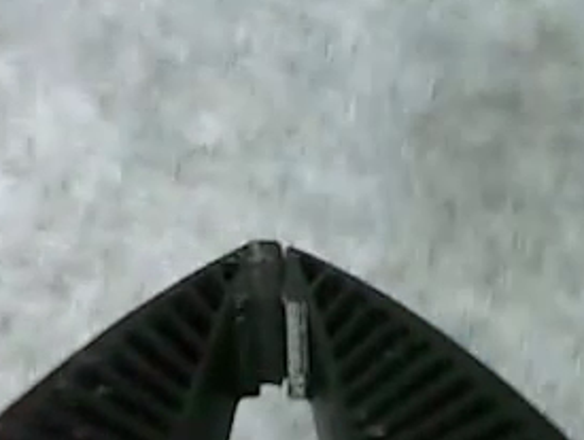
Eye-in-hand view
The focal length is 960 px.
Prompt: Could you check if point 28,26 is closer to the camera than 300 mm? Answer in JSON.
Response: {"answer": true}

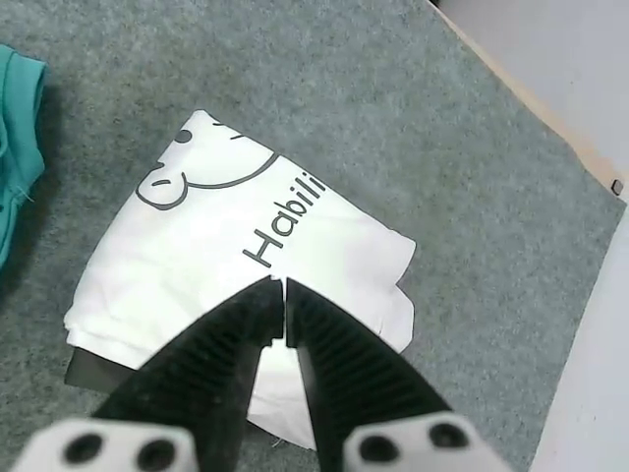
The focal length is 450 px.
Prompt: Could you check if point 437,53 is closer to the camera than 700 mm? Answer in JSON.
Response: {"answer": true}

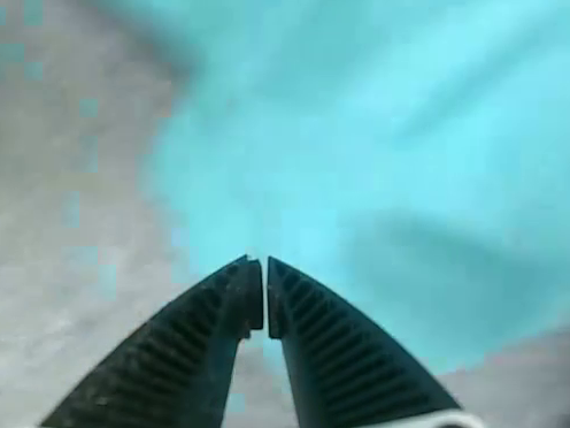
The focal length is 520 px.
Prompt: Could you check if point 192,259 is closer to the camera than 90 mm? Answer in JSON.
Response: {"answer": false}

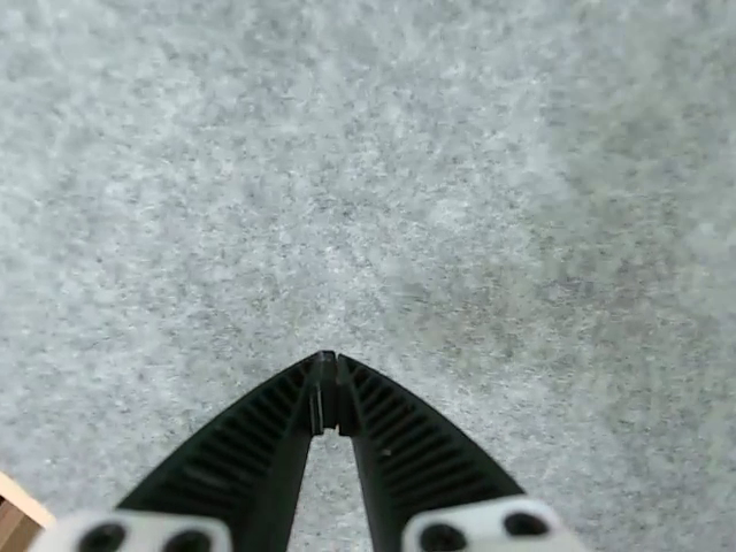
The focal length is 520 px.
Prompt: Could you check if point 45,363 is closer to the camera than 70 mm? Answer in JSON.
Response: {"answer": false}

